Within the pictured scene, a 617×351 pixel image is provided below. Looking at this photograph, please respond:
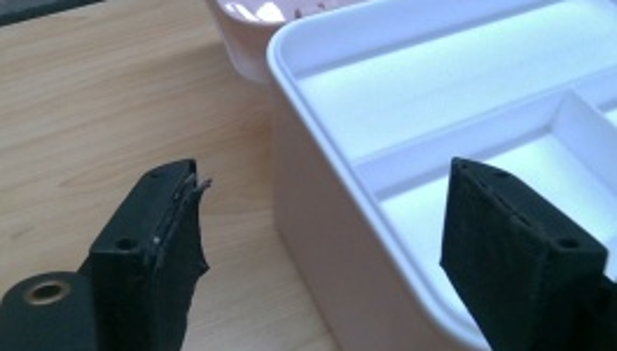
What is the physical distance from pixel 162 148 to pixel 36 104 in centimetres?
10.4

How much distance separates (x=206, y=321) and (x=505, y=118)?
18.1 centimetres

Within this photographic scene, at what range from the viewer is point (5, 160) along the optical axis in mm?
322

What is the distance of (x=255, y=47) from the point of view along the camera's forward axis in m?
0.261

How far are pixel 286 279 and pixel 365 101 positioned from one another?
11.7cm

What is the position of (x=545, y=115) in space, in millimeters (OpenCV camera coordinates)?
(104, -26, 232)

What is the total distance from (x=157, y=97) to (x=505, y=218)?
1.068 feet

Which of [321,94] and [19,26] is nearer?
[321,94]

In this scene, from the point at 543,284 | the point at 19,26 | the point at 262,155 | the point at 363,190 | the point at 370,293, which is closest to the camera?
the point at 543,284

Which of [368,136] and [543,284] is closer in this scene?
[543,284]

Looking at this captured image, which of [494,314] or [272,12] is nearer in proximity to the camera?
[494,314]

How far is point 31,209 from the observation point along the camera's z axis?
30.3 cm

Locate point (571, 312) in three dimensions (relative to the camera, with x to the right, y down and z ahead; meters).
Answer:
(0.037, 0.019, 0.074)

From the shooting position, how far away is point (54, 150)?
1.083 ft

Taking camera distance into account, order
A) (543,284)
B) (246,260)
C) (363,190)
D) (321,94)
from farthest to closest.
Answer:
(246,260) > (321,94) > (363,190) > (543,284)

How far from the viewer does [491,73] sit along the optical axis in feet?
0.816

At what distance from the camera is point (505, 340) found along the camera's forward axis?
8.2 centimetres

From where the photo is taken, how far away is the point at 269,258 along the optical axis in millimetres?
298

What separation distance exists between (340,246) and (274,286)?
0.288ft

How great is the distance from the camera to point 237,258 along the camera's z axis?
296 millimetres

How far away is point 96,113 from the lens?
1.156 feet

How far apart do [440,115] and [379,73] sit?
0.035m

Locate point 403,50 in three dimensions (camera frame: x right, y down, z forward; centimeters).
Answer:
(4.6, -6.1, 25.2)
